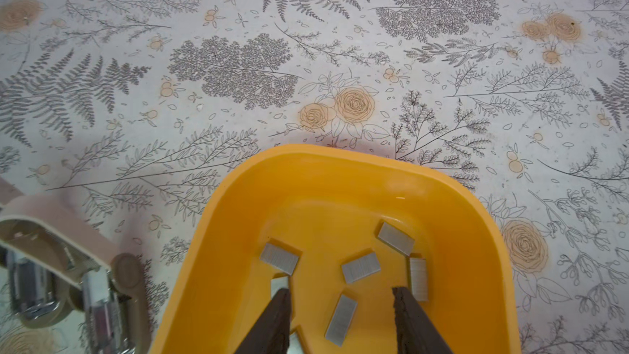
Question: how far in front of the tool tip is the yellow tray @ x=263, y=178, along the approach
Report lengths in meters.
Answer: The gripper's remaining advance to be level with the yellow tray @ x=263, y=178 is 0.072 m.

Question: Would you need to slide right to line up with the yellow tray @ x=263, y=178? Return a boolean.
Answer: false

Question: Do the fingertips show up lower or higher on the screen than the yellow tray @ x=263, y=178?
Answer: In the photo, the fingertips appear lower than the yellow tray @ x=263, y=178.

